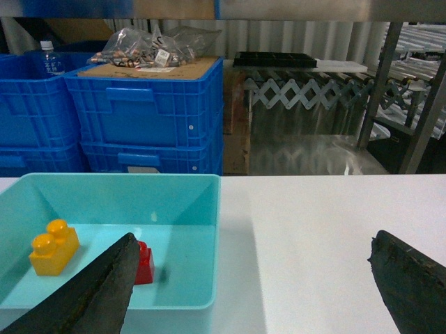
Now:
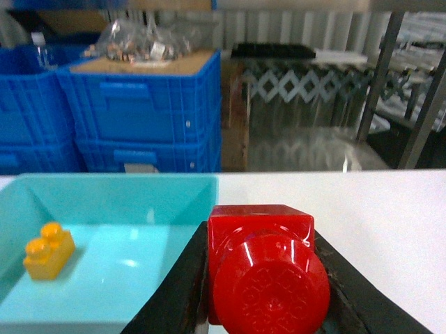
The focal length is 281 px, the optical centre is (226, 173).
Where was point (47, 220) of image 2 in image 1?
[52, 217]
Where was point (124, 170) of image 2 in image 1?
[127, 172]
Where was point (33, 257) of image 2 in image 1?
[38, 252]
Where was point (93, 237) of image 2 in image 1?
[97, 235]
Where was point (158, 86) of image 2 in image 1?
[162, 90]
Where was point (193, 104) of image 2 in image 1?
[196, 107]
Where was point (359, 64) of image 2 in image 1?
[359, 73]
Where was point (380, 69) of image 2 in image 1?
[379, 78]
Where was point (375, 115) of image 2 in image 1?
[375, 124]
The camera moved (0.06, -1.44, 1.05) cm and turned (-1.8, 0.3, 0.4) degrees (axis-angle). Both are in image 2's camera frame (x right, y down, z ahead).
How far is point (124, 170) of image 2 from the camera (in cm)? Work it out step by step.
In image 1: (127, 172)
Lens distortion: small
Corrected for the turn = (127, 172) rotated by (1.8, -0.3, -0.4) degrees = (125, 164)
Parallax in y = 164 - 170 = -6 px, too small to triangulate
Depth ≈ 70.3 cm
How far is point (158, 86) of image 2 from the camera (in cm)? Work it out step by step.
In image 1: (162, 90)
Lens distortion: small
Corrected for the turn = (162, 90) rotated by (1.8, -0.3, -0.4) degrees = (159, 81)
Parallax in y = 81 - 86 = -5 px, too small to triangulate
Depth ≈ 58.0 cm
